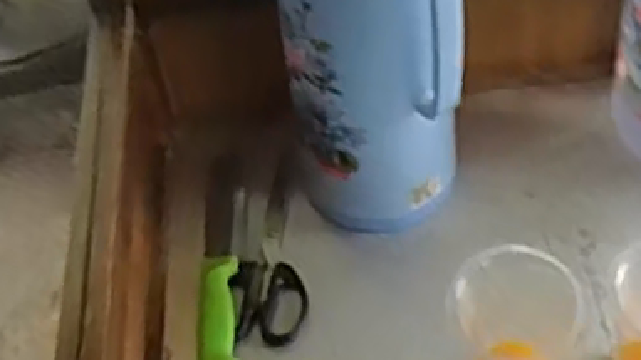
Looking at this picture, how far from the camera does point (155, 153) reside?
930 mm

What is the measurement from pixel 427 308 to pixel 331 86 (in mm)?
204

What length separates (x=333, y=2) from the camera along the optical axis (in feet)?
2.258

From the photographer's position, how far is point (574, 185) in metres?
0.876

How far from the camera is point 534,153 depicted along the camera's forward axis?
0.899m

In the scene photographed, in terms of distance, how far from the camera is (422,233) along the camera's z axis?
0.867 metres

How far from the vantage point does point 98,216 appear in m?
0.680

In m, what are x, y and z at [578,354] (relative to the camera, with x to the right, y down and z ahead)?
(0.198, 0.134, 0.766)

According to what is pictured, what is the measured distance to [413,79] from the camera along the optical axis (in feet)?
2.452

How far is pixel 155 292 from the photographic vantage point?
851 millimetres

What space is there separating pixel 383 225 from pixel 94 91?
274 mm

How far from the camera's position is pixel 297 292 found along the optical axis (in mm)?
835

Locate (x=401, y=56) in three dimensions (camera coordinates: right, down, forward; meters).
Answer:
(0.060, -0.091, 0.729)

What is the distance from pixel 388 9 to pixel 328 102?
0.095 meters

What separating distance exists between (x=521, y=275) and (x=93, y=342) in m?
0.332

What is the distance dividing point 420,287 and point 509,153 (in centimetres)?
16.1

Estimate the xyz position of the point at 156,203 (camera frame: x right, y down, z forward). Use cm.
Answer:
(-14.7, 2.0, 91.7)
